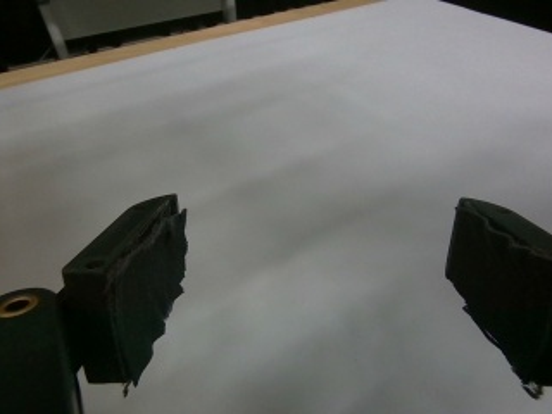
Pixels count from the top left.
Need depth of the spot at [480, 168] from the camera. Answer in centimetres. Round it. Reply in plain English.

The range from the camera to the spot at [480, 168] is 26 centimetres.

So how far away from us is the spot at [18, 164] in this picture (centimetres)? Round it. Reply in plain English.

The estimated depth of the spot at [18, 164] from the camera is 27 centimetres.

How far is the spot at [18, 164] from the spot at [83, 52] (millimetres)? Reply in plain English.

The distance separating the spot at [18, 164] and the spot at [83, 52] is roughly 1527 millimetres.

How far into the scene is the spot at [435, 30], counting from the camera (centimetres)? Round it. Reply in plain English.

The spot at [435, 30] is at a depth of 47 centimetres.

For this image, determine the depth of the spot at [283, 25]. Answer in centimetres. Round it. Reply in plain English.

From the lens, the spot at [283, 25] is about 49 centimetres away.

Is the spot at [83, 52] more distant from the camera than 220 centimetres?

nope

